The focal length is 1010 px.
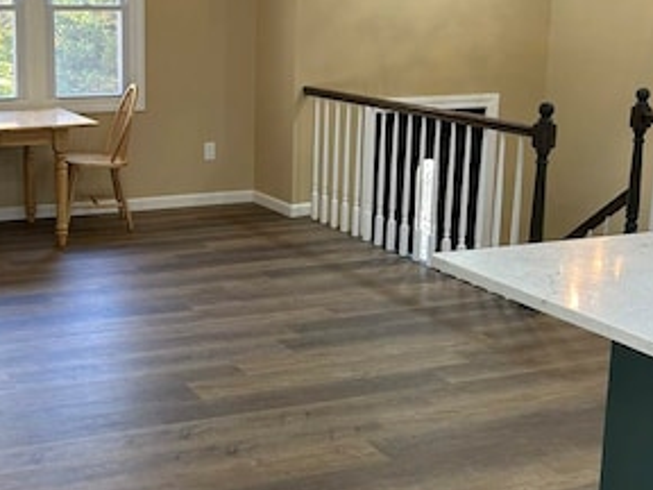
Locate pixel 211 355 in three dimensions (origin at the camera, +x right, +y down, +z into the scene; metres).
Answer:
(-0.49, 0.47, 4.29)

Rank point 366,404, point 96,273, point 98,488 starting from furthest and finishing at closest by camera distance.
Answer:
point 96,273
point 366,404
point 98,488

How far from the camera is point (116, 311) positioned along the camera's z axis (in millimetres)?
4812

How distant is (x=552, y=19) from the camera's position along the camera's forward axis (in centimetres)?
764

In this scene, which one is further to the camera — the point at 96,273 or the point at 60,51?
the point at 60,51

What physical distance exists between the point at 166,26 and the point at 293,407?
12.8 ft

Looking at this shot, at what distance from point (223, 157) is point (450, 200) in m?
2.20

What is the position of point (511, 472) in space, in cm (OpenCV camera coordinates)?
(58, 72, 337)

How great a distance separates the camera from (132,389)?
3.88m

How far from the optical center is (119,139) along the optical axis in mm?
6313

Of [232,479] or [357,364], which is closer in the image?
[232,479]

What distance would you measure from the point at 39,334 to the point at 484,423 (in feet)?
6.49

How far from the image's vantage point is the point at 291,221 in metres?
6.87

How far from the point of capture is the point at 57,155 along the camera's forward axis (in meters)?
6.00

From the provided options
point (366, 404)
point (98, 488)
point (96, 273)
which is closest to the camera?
point (98, 488)

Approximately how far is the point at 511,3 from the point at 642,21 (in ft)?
3.24

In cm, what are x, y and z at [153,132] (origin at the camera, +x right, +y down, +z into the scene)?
(-122, -79, 703)

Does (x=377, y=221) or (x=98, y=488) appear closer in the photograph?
(x=98, y=488)

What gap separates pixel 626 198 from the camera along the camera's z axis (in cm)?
552

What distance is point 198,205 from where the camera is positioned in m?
7.28

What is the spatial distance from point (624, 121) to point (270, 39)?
2.45m

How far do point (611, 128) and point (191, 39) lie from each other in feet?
9.69

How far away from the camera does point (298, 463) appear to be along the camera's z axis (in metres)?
3.35
